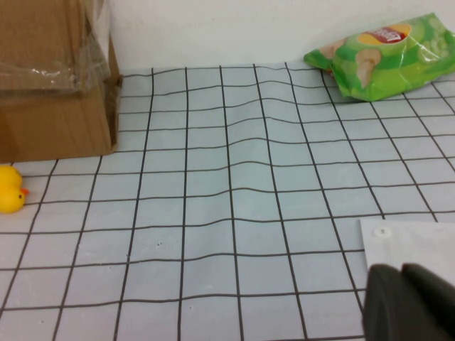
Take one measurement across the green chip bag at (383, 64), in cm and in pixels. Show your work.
Actual size ≈ 9.1 cm
Edges: (374, 29), (392, 95)
Apparent size = √((392 − 374)² + (95 − 29)²) = 68 px
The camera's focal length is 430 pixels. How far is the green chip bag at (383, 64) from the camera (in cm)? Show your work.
Depth = focal length × actual size / apparent size = 430 × 9.1 / 68 = 57.5 cm
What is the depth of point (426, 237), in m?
0.428
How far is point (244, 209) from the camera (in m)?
0.453
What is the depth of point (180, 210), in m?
0.454
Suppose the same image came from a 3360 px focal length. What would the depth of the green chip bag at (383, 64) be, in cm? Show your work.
Depth = focal length × actual size / apparent size = 3360 × 9.1 / 68 = 449.6 cm
